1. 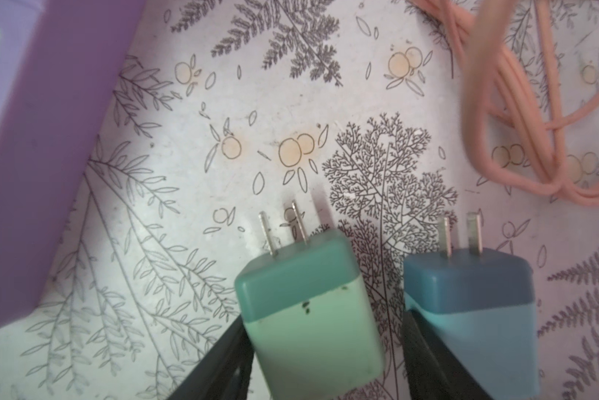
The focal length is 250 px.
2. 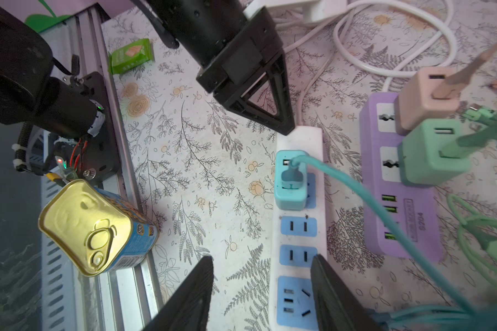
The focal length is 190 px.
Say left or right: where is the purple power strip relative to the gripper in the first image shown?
Left.
